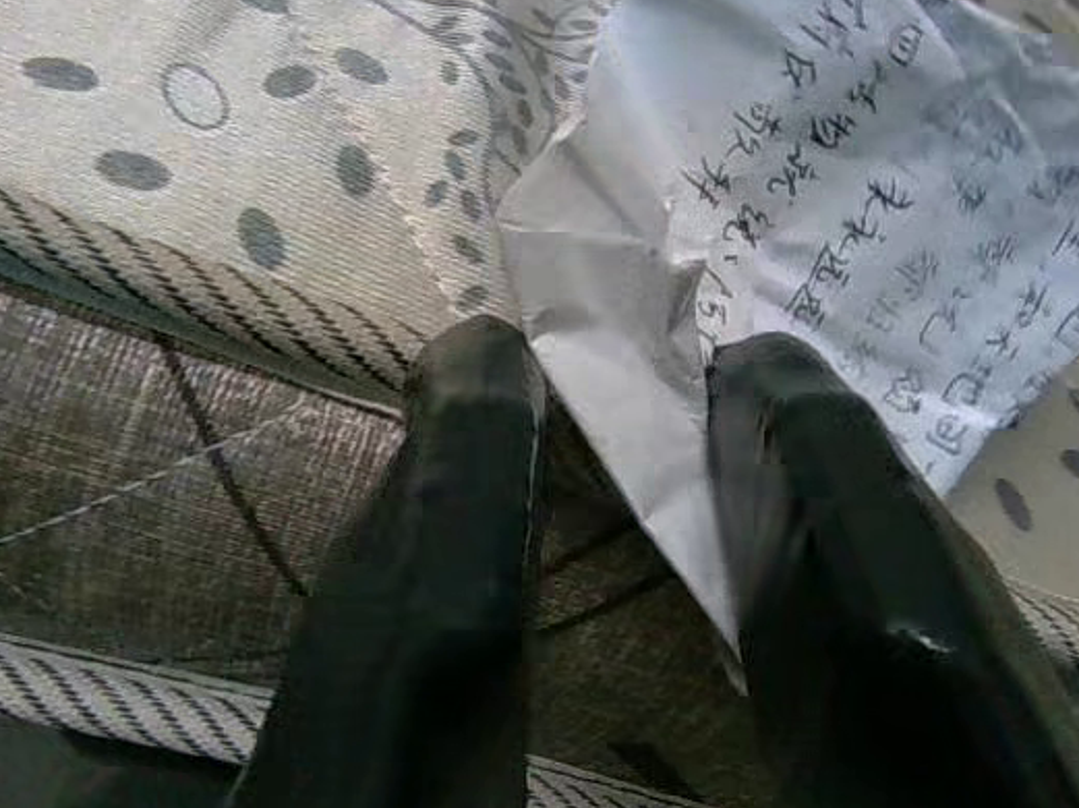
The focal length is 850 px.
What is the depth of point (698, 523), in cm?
9.9
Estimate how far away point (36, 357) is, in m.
0.10
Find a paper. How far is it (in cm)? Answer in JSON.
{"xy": [819, 150], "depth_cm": 11.1}
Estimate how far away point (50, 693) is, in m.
0.12
